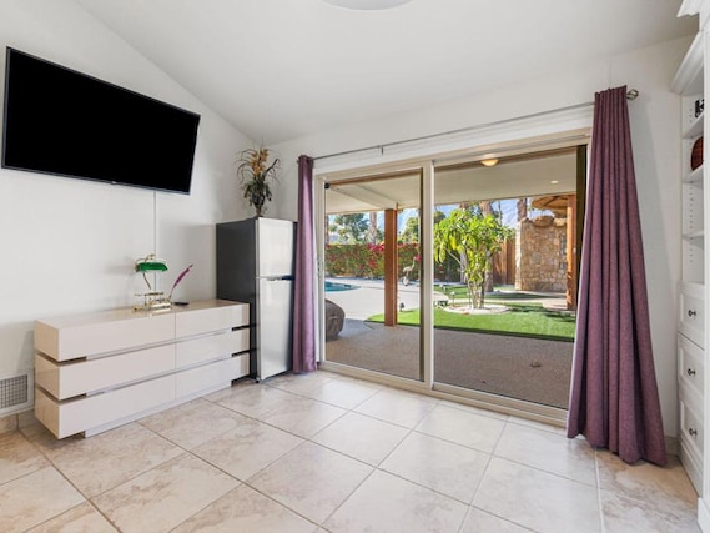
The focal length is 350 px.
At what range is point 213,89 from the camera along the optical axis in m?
3.24

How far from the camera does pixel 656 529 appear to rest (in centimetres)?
158

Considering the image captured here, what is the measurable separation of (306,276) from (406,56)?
2.06 meters

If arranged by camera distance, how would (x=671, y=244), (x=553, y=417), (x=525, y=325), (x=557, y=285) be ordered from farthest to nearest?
(x=525, y=325), (x=557, y=285), (x=553, y=417), (x=671, y=244)

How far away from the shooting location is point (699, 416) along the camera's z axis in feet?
6.07

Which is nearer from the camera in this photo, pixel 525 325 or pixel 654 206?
pixel 654 206

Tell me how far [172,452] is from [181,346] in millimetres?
850

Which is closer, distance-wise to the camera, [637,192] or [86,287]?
[637,192]

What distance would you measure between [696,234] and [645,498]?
54.6 inches

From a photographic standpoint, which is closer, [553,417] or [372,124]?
[553,417]

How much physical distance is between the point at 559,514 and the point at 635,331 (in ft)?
3.74

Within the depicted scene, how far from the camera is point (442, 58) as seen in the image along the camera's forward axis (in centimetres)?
252

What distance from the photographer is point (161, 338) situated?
8.54 feet

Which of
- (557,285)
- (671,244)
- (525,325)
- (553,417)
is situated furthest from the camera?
(525,325)

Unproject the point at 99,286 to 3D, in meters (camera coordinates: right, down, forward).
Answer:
(-2.05, 0.16, 2.73)

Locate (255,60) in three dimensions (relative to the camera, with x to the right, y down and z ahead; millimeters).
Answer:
(-817, -1674, 2819)

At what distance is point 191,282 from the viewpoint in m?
3.41

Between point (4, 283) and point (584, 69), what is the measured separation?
13.6 feet

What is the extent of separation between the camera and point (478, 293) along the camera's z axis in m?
3.61

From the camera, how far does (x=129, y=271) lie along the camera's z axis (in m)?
2.91

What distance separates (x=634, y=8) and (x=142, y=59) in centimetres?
354

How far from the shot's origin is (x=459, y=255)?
11.3 feet

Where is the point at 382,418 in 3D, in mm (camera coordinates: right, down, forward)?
(200, 1137, 2620)
